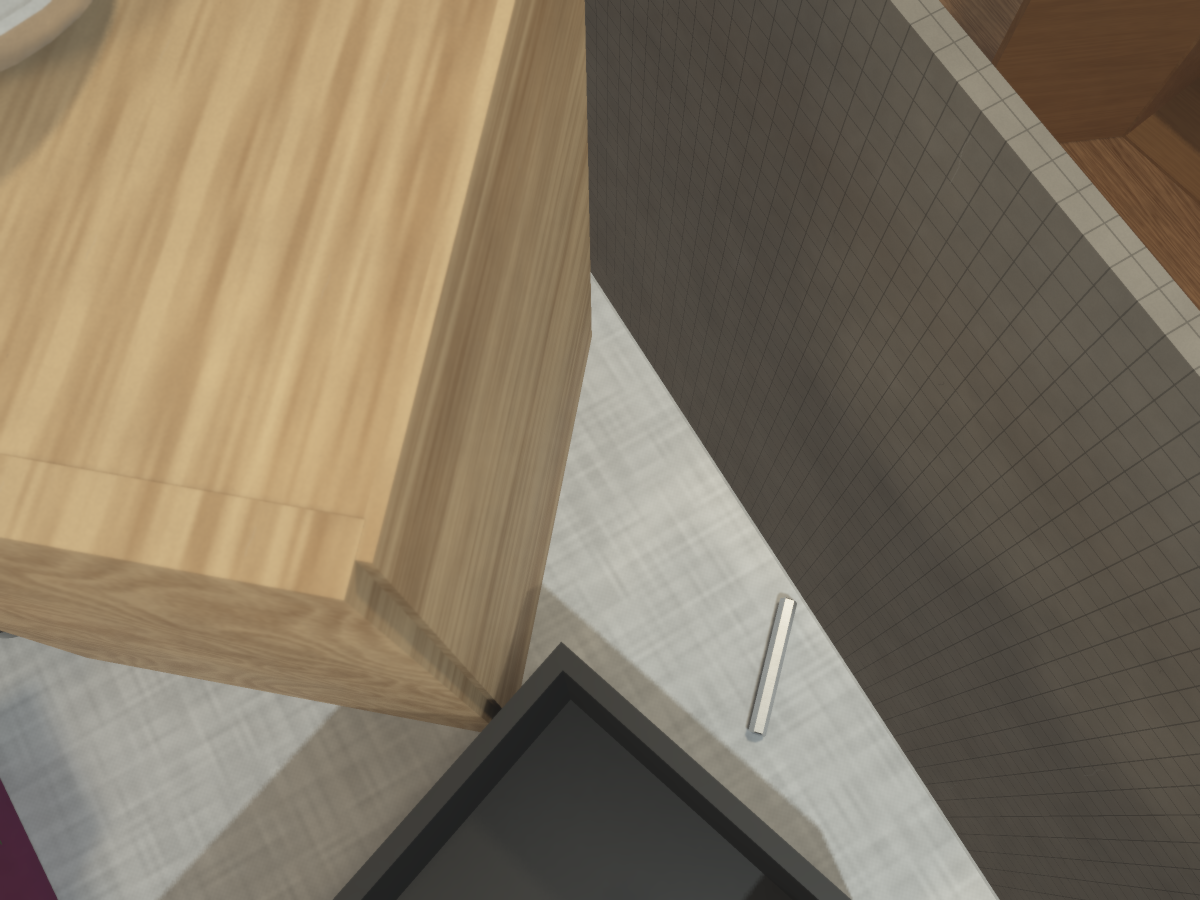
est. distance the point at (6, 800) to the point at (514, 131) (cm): 45.9
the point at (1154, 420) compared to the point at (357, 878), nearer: point at (357, 878)
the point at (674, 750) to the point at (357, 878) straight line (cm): 13.4
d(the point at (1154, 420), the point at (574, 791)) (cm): 32.9
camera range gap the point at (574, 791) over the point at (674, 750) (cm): 10.7
